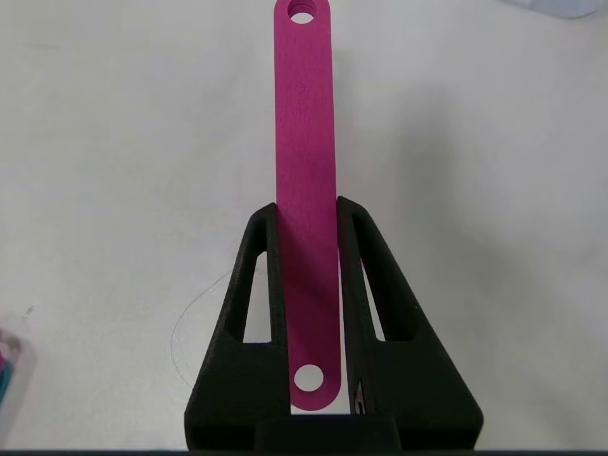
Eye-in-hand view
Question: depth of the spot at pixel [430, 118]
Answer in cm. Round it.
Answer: 19 centimeters

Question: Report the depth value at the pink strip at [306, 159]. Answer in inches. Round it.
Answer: 5 inches

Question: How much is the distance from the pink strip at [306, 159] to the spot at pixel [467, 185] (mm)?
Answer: 93 millimeters

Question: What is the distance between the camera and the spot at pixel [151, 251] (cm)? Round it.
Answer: 18 centimeters

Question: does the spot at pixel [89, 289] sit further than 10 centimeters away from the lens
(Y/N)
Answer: Y

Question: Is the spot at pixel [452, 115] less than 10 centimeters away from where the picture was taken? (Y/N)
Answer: N

